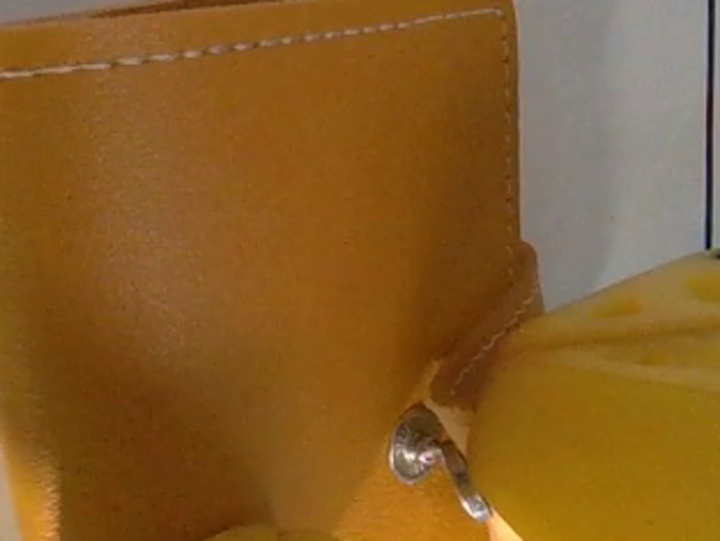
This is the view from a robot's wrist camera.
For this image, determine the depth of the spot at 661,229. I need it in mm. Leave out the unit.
199
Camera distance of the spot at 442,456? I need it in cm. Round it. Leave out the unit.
11
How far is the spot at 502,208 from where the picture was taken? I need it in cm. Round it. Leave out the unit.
12
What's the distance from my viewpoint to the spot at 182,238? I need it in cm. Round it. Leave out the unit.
8
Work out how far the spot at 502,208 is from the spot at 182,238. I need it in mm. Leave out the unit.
48
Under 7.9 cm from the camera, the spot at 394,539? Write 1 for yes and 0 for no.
0
